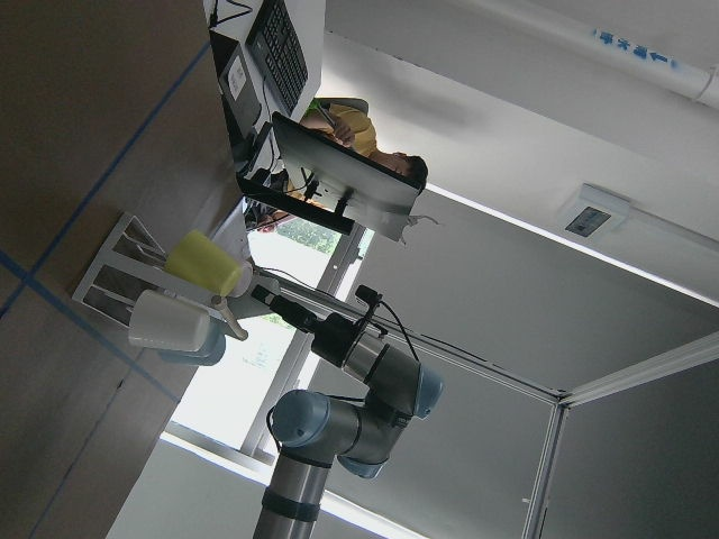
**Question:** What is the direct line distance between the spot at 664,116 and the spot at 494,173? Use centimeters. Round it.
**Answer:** about 78 centimeters

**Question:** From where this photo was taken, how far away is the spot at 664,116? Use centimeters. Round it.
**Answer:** about 225 centimeters

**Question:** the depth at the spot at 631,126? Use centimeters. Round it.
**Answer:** about 223 centimeters

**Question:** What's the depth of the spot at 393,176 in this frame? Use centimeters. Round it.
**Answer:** about 99 centimeters

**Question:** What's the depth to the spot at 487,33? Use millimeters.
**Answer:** about 2315 millimeters

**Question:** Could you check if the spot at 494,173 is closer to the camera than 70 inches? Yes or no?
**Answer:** no

